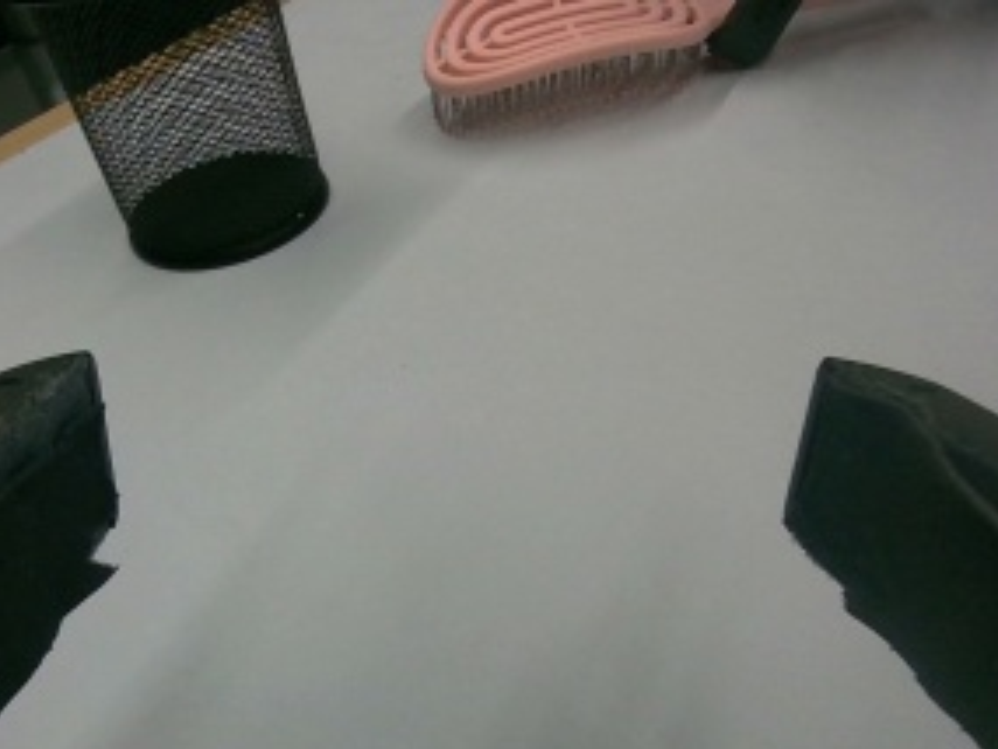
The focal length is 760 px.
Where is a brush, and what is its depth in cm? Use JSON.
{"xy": [565, 54], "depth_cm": 29.9}
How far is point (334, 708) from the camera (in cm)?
15.1
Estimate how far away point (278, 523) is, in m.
0.189
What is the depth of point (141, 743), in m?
0.153
